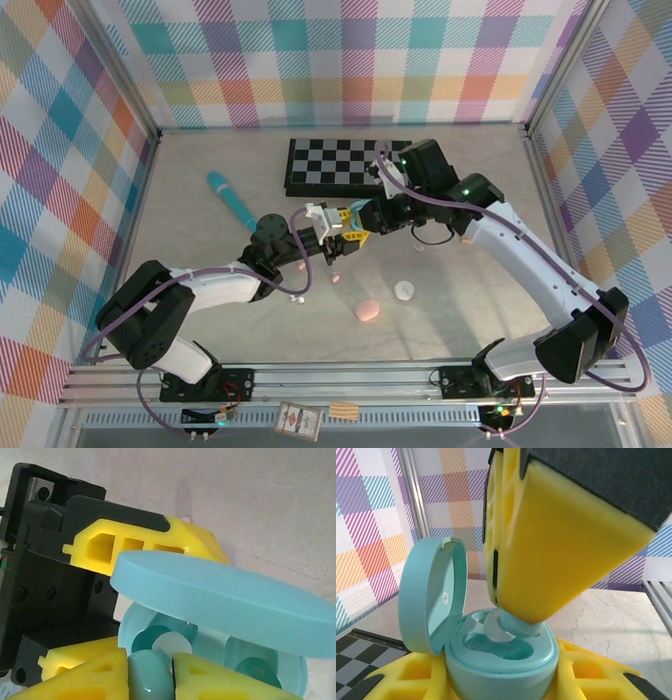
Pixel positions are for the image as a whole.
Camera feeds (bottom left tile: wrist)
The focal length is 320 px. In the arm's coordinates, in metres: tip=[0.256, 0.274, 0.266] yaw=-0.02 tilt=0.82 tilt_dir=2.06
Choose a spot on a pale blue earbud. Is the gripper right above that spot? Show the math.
Pale blue earbud: pixel (151, 678)
Going straight down, the gripper lands at: (274, 636)
Error right in the image ≈ 0.009 m (measured parallel to the ground, though from here the point appears left of the landing spot)
Error up in the image ≈ 0.000 m
Image right, in the arm's axes = (cos(yaw), sin(yaw)) = (cos(-0.02), sin(-0.02)) = (1.000, -0.020)
Image up, in the arm's axes = (-sin(yaw), cos(yaw)) = (0.020, 1.000)
Move = error right · image right + error up · image up = 0.009 · (1.000, -0.020) + 0.000 · (0.020, 1.000) = (0.009, 0.000) m
New position = tip + move = (0.256, 0.274) + (0.009, 0.000) = (0.265, 0.274) m
Length of the move = √(0.009² + 0.000²) = 0.009 m
Lined up (within 0.02 m)? 0.009 < 0.02, so yes
